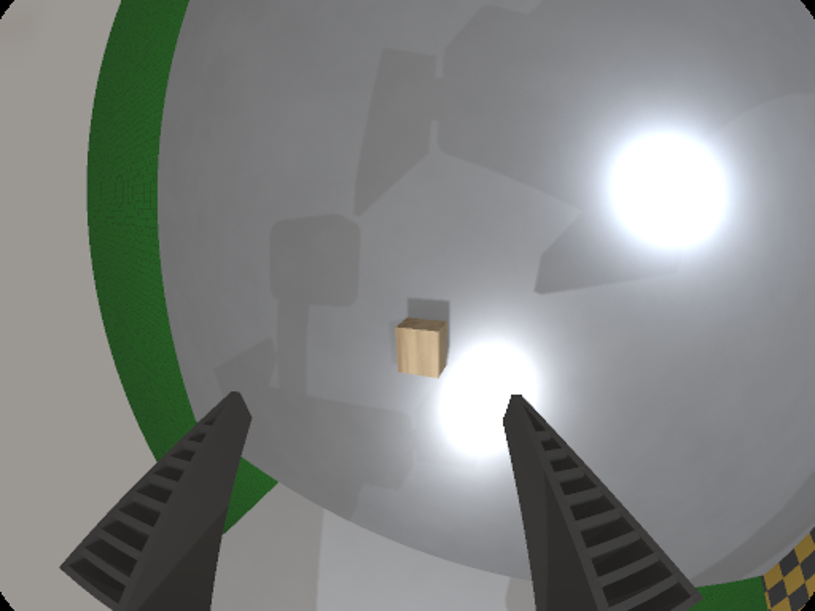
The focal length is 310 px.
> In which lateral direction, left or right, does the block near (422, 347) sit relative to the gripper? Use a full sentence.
Relative to the gripper, the block near (422, 347) is on the right.
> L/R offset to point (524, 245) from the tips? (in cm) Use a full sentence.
To line the gripper up with point (524, 245), it needs to move 6.5cm to the right.
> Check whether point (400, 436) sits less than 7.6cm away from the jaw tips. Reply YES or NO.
NO
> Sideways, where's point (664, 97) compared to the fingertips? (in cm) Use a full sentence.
Centering the tool tip on point (664, 97) calls for a sideways translation of 12.6cm to the right.
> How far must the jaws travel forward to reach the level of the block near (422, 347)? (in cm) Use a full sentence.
Along the gripper's pointing direction, the block near (422, 347) lies ahead of the fingertips by 4.9cm.
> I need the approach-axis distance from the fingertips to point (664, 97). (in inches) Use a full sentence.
The gripper's remaining advance to be level with point (664, 97) is 1.9in.
